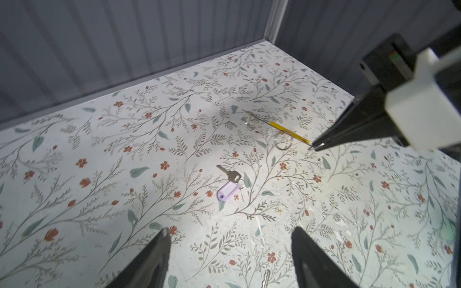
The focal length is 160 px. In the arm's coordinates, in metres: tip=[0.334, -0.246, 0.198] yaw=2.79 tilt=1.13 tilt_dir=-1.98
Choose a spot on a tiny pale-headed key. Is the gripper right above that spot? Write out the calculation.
Tiny pale-headed key: at (234, 176)
Spot straight below the gripper: (214, 262)
Gap right in the image ≈ 0.032 m
Gap up in the image ≈ 0.130 m
Image right, in the arm's axes = (cos(yaw), sin(yaw)) = (cos(2.79), sin(2.79)) = (-0.939, 0.344)
Image up, in the arm's axes = (-sin(yaw), cos(yaw)) = (-0.344, -0.939)
Move = gap right × image right + gap up × image up = 0.032 × (-0.939, 0.344) + 0.130 × (-0.344, -0.939) = (-0.075, -0.111) m
Goal = tip + move = (0.334, -0.246) + (-0.075, -0.111) = (0.259, -0.357) m
Distance to move = √((-0.075)² + (-0.111)²) = 0.134 m
Lined up (within 0.02 m)? 0.134 ≥ 0.02, so no
